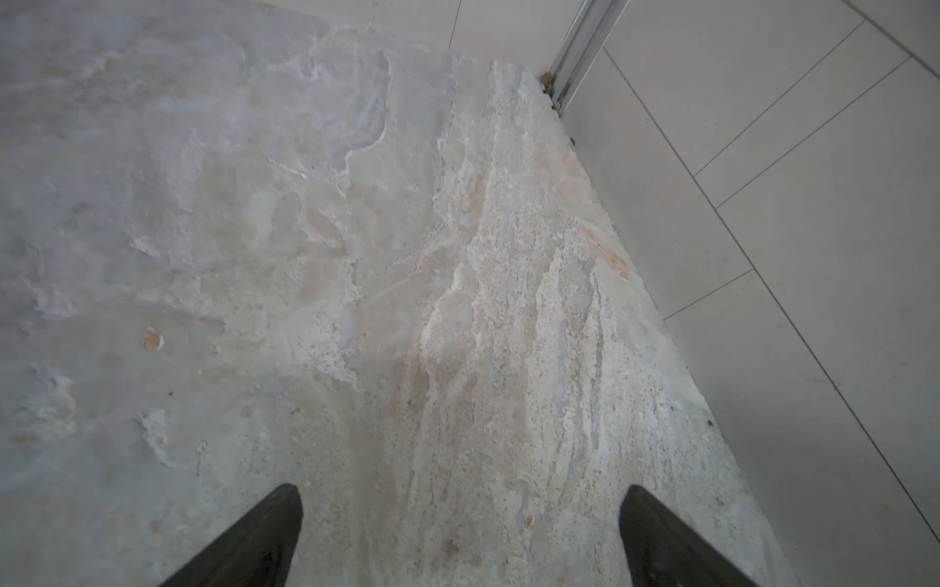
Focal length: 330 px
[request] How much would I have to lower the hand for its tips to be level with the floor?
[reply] Approximately 74 mm
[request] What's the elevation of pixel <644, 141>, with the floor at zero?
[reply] Approximately 30 mm
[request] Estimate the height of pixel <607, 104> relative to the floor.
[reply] Approximately 19 mm
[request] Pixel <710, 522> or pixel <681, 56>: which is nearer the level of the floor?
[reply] Pixel <710, 522>
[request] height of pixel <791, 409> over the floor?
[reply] Approximately 15 mm
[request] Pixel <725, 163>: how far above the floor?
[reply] Approximately 71 mm
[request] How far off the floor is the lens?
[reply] Approximately 176 mm
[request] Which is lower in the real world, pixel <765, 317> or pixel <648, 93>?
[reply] Pixel <765, 317>
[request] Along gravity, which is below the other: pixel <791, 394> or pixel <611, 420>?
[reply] Pixel <611, 420>
